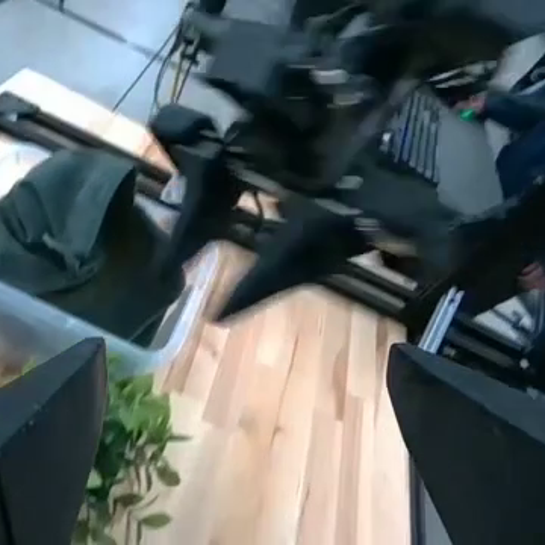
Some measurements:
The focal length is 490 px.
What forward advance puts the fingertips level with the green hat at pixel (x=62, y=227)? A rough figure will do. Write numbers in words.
Thirty-seven centimetres.
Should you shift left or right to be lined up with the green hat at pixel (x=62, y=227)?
Left.
